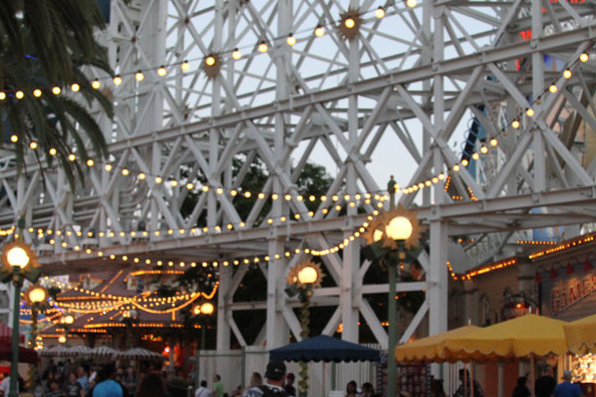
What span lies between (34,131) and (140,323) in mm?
18770

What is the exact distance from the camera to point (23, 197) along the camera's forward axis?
164ft

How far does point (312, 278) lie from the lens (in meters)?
27.4

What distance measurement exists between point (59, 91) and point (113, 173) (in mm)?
14758

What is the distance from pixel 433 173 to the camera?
30010 millimetres

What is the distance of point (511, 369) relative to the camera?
111ft

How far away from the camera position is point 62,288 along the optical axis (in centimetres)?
5072

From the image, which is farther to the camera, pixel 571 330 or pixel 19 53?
pixel 19 53

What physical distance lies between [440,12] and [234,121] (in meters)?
9.31

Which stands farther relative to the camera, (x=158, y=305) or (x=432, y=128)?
(x=158, y=305)

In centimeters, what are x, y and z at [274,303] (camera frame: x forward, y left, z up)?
(3477, 73, -326)

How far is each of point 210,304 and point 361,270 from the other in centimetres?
1024

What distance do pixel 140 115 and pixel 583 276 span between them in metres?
19.0

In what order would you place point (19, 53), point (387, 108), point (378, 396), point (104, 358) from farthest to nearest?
point (104, 358), point (387, 108), point (378, 396), point (19, 53)

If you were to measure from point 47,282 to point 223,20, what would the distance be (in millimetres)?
20326

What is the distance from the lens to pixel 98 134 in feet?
104

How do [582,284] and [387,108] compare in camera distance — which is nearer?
[582,284]

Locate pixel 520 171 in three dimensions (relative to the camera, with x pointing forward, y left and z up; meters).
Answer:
(28.46, -5.68, 0.68)

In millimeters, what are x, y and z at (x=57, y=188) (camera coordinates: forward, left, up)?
(47068, 10052, 397)

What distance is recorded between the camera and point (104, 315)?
48373 mm

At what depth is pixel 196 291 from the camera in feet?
155

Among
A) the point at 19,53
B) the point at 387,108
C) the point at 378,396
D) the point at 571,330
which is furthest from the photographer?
the point at 387,108

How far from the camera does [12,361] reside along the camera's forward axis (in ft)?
78.2
